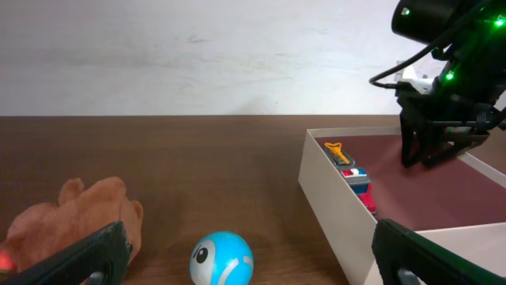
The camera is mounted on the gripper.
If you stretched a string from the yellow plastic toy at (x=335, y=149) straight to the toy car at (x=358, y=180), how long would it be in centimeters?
5.9 cm
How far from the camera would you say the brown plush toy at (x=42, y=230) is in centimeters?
22.2 cm
